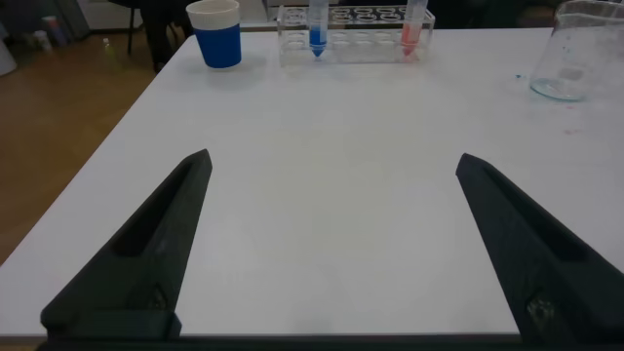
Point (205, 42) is 1.9in above the table.
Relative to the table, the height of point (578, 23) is 3.7in.
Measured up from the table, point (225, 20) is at 3.1in.
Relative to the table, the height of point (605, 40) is 3.2in.
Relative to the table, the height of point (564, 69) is 1.7in.
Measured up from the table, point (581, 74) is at 1.6in.
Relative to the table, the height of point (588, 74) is 1.6in.
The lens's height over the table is 8.8in.
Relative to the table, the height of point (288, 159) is 0.0in.
